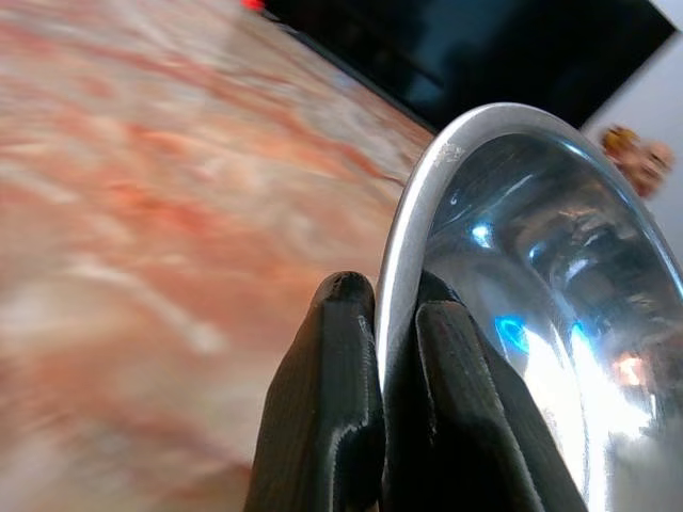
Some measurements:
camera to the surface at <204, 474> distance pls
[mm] about 150 mm
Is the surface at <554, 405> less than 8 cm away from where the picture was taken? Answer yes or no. no
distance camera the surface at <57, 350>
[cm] about 15.4 cm
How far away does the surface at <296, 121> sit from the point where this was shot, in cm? about 46.7 cm
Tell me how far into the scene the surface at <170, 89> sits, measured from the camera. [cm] about 36.1 cm
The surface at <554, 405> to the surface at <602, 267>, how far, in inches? about 2.2 in
